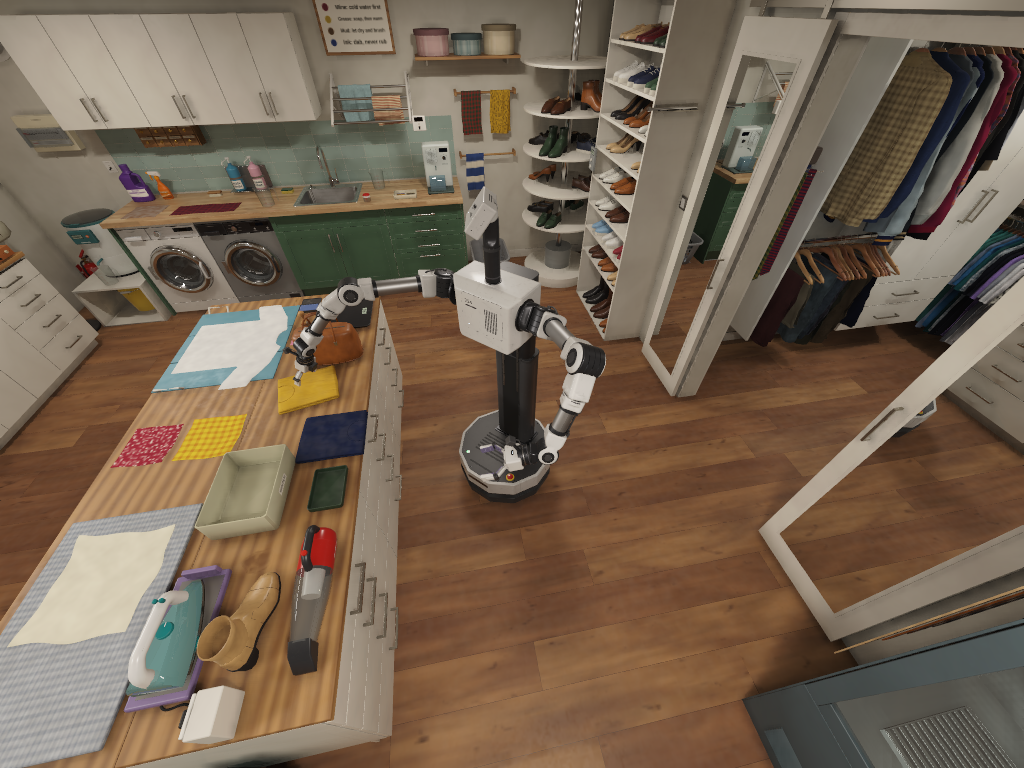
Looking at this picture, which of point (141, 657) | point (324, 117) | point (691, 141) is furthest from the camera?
point (324, 117)

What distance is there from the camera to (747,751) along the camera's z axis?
61.02 inches

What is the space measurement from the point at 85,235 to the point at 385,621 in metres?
4.12

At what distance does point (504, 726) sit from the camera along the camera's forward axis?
1.61 metres

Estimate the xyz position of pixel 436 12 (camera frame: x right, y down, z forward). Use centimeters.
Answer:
(-59.2, -291.2, 299.3)

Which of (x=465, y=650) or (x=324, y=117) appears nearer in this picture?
(x=465, y=650)

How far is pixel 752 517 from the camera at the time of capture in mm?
2250

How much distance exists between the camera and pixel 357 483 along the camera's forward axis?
4.772ft

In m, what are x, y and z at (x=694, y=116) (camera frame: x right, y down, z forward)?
(1.087, -1.593, 2.273)

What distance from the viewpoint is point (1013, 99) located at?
185.7cm

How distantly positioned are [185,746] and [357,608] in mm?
479

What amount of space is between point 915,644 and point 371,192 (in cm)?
449.2

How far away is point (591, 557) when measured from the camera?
2091 millimetres

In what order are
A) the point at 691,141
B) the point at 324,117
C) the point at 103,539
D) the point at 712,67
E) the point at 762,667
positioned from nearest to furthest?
the point at 103,539, the point at 762,667, the point at 712,67, the point at 691,141, the point at 324,117

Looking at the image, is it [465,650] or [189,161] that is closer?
[465,650]

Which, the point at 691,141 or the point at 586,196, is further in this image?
the point at 586,196

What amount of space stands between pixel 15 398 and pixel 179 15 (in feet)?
9.38

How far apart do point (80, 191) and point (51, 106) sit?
2.804 feet

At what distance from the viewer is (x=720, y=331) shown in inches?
98.58

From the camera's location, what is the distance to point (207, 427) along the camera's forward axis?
1.65 meters

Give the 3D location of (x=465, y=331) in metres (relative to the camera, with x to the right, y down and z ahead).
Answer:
(-0.200, -0.226, 1.646)

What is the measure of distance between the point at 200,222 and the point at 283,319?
194.8 cm

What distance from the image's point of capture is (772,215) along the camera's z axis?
1.97 meters
